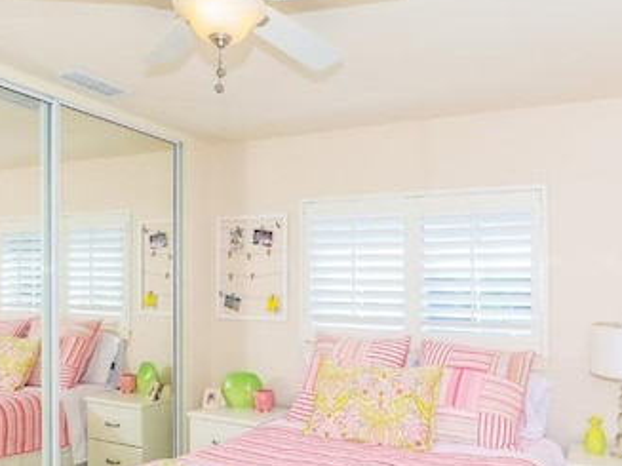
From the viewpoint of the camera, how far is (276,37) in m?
1.82

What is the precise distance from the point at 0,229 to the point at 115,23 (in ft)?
3.77

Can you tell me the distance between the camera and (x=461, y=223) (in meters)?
3.26

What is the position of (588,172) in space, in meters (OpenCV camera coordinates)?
(1.44, -0.31, 2.99)

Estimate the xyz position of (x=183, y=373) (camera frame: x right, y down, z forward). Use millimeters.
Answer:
(-803, 906, 3780)

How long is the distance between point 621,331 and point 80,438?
269 cm

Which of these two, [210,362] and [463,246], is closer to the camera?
[463,246]

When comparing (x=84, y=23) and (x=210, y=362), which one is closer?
(x=84, y=23)

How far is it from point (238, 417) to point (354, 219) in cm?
134

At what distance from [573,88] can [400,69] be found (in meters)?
0.89

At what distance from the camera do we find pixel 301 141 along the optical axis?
3831mm

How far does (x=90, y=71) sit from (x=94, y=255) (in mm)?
951

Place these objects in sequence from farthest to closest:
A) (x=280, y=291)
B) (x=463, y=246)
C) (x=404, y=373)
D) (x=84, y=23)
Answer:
1. (x=280, y=291)
2. (x=463, y=246)
3. (x=404, y=373)
4. (x=84, y=23)

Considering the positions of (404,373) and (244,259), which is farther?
(244,259)

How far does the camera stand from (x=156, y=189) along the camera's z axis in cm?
373

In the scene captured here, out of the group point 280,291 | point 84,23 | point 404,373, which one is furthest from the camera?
point 280,291

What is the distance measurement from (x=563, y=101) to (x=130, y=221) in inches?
97.0

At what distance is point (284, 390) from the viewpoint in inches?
148

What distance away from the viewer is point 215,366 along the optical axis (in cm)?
397

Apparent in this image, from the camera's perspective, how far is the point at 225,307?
4.01 meters

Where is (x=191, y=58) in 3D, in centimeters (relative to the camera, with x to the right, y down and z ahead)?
(-51, -74, 264)

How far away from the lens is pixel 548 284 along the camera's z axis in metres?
3.03

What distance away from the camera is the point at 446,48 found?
2410mm
